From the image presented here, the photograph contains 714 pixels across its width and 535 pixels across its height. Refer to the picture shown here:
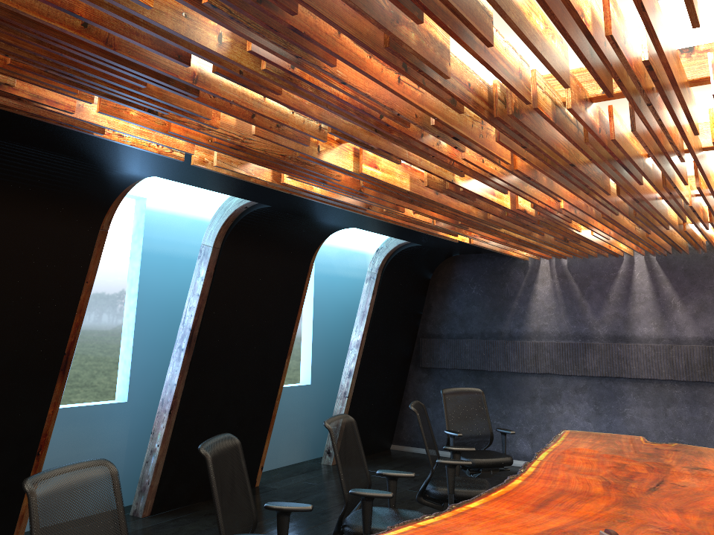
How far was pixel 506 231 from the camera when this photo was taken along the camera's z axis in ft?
24.0

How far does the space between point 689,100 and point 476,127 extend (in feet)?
3.61

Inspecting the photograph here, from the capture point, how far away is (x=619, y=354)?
9.22 metres

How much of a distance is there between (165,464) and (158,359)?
48.2 inches

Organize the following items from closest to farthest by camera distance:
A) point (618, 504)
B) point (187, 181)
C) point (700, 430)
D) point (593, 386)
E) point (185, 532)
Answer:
1. point (618, 504)
2. point (187, 181)
3. point (185, 532)
4. point (700, 430)
5. point (593, 386)

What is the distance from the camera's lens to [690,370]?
8754 millimetres

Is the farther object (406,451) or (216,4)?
(406,451)

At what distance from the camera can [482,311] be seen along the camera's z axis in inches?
408

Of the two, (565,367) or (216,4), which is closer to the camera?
(216,4)

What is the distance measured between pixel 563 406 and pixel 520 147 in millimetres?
6547

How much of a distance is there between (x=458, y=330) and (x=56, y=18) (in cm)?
888

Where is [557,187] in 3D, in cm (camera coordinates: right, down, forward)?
(157, -62, 509)

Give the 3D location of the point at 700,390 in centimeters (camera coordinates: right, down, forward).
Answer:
(440, 154, 870)

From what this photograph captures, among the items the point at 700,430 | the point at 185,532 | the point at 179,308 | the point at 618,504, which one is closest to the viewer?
the point at 618,504

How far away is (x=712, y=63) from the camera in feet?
9.45

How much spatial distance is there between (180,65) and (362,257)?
28.5ft

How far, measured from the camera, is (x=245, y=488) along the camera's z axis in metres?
4.18

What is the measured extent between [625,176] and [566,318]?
5.42 meters

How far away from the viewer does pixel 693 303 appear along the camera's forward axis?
8.79 m

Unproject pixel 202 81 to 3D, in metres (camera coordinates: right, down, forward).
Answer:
(-0.71, -0.85, 2.92)

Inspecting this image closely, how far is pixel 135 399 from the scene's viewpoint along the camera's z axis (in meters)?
7.37

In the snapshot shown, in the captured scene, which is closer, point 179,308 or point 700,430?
point 179,308

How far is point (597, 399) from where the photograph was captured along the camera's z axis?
369 inches
